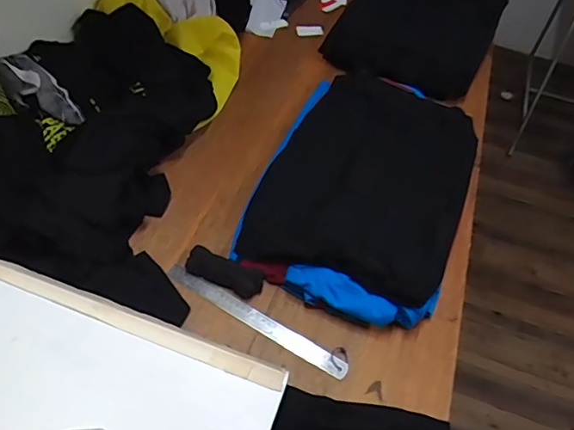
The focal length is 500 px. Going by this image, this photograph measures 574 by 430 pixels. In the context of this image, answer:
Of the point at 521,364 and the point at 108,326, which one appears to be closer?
the point at 108,326

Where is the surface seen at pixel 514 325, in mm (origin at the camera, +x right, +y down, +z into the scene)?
(789, 384, 1739)

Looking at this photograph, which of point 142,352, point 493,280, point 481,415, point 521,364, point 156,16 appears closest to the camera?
point 142,352

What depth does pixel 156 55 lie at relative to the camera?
1.012 m

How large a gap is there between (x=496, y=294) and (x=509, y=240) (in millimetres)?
253

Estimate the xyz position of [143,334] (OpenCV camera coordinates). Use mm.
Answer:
(-167, 139, 580)

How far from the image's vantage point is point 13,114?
2.748 feet

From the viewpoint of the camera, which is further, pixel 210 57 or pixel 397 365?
pixel 210 57

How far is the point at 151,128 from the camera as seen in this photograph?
90.2 cm

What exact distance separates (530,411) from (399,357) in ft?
3.326

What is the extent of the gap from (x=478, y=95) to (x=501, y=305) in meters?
0.861

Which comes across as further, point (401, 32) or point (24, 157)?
point (401, 32)

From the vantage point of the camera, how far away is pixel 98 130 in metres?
0.881

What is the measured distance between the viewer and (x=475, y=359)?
1615mm

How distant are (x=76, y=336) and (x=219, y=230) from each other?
0.362 metres

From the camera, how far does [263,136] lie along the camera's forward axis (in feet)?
3.527

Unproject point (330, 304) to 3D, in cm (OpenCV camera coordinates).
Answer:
(6.7, 13.9, 77.8)

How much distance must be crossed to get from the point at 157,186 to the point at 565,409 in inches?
55.80

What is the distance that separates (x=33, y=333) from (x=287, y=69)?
844 millimetres

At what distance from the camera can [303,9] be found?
1.323m

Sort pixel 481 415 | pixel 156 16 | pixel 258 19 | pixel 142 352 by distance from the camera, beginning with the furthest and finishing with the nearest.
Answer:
pixel 481 415
pixel 258 19
pixel 156 16
pixel 142 352

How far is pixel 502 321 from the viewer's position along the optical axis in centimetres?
174.2

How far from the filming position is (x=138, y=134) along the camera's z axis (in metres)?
0.893
